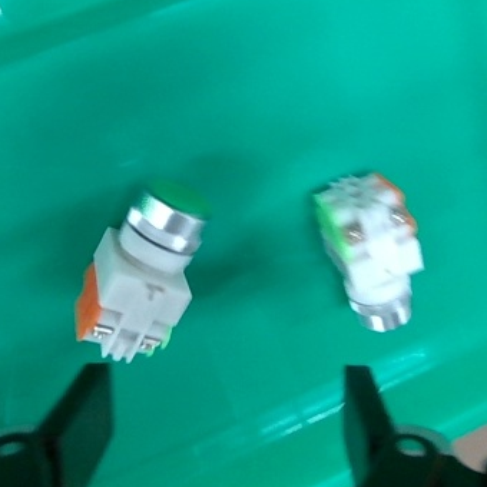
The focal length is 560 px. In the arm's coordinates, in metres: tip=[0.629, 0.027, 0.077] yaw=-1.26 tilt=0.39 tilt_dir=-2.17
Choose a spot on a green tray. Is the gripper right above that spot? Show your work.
Green tray: pixel (390, 15)
Spot straight below the gripper: (190, 256)
Offset right in the picture ≈ 0.087 m
Offset up in the picture ≈ 0.095 m
Picture right, in the arm's axes = (cos(yaw), sin(yaw)) = (cos(-1.26), sin(-1.26)) = (0.306, -0.952)
Picture up, in the arm's axes = (-sin(yaw), cos(yaw)) = (0.952, 0.306)
Move = offset right × picture right + offset up × picture up = 0.087 × (0.306, -0.952) + 0.095 × (0.952, 0.306) = (0.117, -0.054) m
Goal = tip + move = (0.629, 0.027) + (0.117, -0.054) = (0.746, -0.027) m
Distance to move = √(0.117² + (-0.054)²) = 0.129 m
Lined up (within 0.02 m)? 0.129 ≥ 0.02, so no
